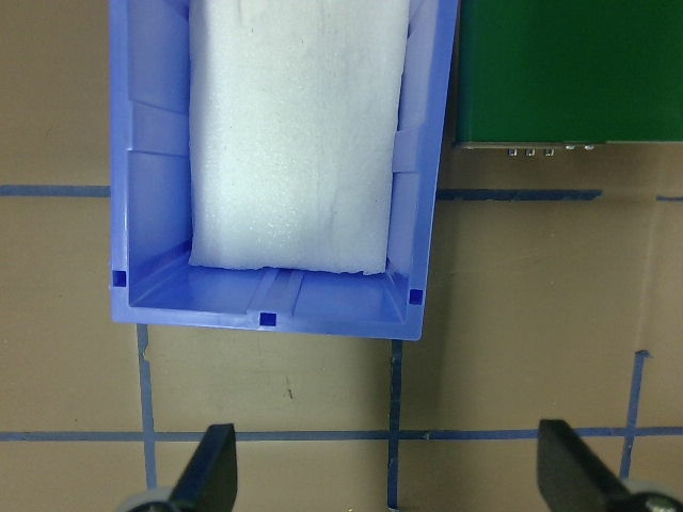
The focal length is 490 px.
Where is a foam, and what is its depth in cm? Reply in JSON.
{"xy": [295, 91], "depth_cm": 38.7}
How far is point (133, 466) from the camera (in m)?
0.485
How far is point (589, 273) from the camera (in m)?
0.466
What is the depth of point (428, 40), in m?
0.311
